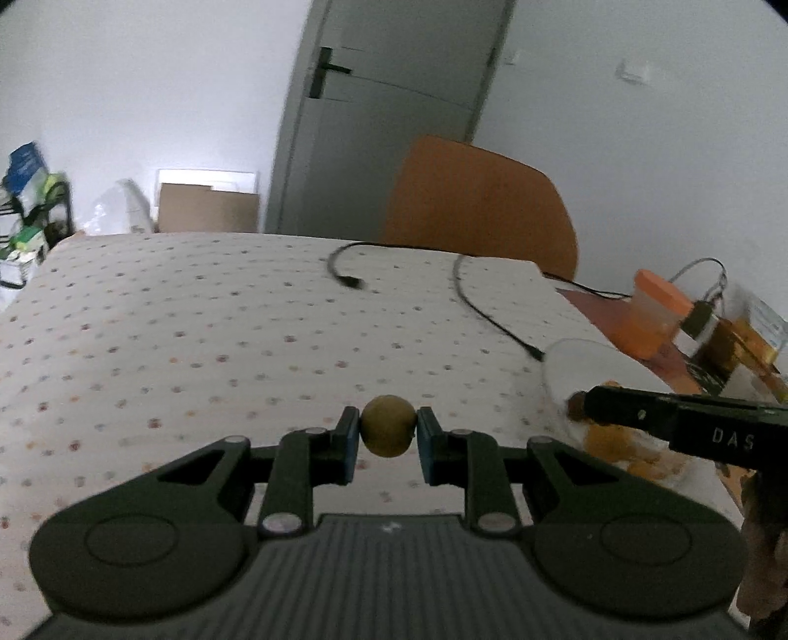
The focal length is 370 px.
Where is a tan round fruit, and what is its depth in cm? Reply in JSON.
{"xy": [389, 416], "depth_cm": 14.4}
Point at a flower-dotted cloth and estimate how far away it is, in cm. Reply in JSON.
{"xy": [141, 349], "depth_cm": 22.2}
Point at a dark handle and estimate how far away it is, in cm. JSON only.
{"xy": [324, 61], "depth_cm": 117.2}
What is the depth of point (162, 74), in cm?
97.9
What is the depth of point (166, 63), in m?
0.96
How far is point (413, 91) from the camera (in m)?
1.36
